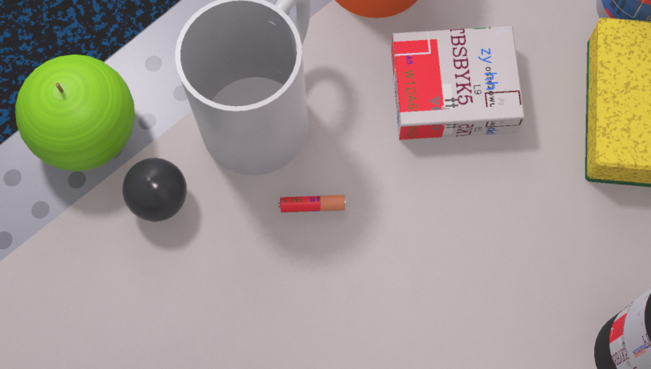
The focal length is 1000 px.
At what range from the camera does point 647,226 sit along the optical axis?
676mm

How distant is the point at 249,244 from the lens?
2.220 feet

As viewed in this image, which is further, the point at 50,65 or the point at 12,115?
the point at 12,115

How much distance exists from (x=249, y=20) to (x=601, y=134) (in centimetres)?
24.3

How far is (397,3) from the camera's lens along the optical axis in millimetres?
715

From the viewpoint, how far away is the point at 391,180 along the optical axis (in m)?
0.690

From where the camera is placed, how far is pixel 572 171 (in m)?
0.689

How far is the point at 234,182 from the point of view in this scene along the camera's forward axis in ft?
2.267

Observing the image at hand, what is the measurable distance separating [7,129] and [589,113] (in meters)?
1.267

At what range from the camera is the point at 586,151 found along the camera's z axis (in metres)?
0.688

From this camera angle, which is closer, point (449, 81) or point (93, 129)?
point (93, 129)

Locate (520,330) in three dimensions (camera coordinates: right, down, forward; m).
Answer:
(0.128, 0.096, 0.654)

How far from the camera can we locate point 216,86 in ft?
2.294

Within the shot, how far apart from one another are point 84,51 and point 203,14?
4.001 feet

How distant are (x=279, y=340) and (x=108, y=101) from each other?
19.1 cm

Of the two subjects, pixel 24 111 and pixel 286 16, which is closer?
pixel 286 16

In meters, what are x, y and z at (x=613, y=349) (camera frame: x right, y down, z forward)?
(0.174, 0.099, 0.602)
